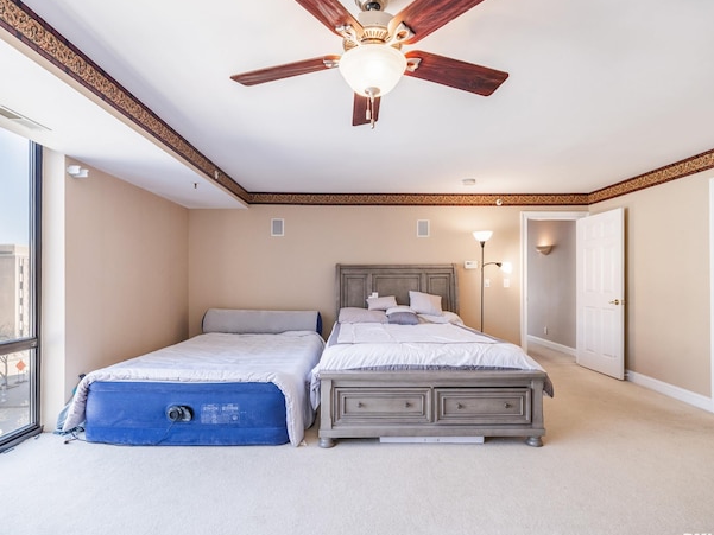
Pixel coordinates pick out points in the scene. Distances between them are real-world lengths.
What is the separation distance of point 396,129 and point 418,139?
294mm

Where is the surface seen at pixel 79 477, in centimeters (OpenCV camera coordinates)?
(-176, 133, 230)

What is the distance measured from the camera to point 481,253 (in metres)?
5.11

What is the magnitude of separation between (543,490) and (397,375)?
1.11 meters

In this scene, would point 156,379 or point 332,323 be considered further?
point 332,323

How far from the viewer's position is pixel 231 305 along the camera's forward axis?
508 cm

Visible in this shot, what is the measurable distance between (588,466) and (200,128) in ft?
12.4

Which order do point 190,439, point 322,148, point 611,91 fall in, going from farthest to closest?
point 322,148 → point 190,439 → point 611,91

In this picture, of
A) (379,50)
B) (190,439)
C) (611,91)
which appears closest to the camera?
(379,50)

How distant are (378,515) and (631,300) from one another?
4.12 metres

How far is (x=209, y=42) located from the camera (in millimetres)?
1823

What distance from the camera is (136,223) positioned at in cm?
387

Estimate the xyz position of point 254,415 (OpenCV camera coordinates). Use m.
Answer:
(-0.77, 1.13, 2.73)

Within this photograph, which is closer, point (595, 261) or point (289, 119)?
point (289, 119)

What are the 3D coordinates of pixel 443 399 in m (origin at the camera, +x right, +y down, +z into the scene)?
(0.66, 1.00, 2.70)

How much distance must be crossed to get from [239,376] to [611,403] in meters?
3.54

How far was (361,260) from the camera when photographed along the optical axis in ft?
16.7

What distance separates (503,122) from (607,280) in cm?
295

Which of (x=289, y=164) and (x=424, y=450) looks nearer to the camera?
(x=424, y=450)

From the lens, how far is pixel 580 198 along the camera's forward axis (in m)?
5.10

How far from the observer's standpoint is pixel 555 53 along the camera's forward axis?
6.26 feet

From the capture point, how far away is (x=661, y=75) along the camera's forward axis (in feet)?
6.83

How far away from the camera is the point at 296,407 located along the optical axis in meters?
2.73
